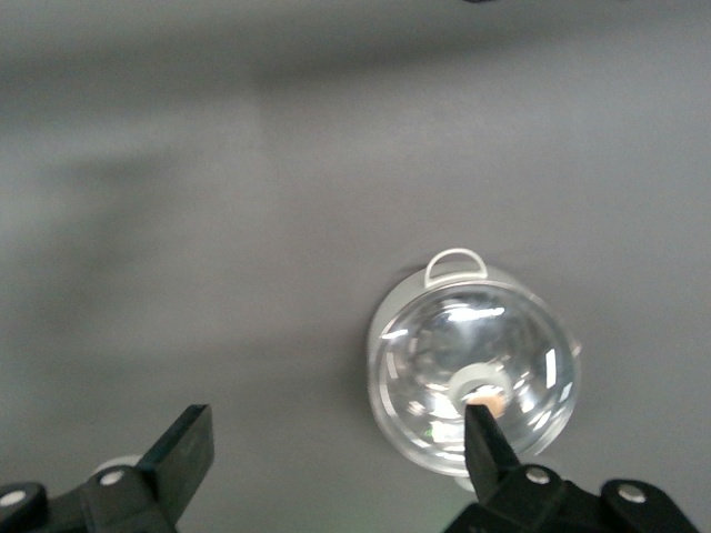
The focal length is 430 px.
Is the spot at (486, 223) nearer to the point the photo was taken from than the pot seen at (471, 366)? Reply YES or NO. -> NO
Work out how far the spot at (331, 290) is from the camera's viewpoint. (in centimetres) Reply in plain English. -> The estimated depth of the spot at (331, 290) from the camera is 62.0 centimetres.
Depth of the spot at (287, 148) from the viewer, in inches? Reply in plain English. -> The distance between the lens and the spot at (287, 148) is 23.2 inches.
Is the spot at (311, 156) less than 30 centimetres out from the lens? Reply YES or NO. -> NO
